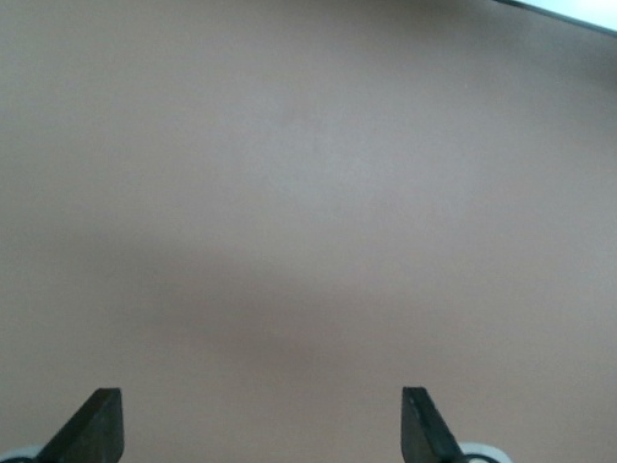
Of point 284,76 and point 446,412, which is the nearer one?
point 284,76

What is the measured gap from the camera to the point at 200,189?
550mm

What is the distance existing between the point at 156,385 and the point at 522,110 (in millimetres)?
542

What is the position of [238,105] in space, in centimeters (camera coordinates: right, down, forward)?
(-8.2, -14.6, 54.5)

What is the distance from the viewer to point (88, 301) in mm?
552

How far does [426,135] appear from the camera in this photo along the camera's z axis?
0.558 metres

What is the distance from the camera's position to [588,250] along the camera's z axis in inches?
22.74

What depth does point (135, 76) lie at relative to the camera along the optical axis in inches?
21.12

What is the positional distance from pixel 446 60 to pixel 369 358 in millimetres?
363

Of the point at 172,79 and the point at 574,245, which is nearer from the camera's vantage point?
the point at 172,79

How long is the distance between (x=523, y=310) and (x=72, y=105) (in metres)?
0.585

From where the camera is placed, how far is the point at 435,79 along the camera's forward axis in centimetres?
55.4

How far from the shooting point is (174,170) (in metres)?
0.547

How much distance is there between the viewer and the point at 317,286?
1.852 feet

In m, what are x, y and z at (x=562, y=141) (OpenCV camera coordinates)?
(0.301, -0.107, 0.566)

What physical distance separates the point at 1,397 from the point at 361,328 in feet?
1.433

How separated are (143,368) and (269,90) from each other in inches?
14.18

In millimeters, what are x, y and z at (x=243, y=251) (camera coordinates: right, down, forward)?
(-77, 23, 557)

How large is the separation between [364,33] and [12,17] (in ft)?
1.334

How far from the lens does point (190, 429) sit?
22.40 inches
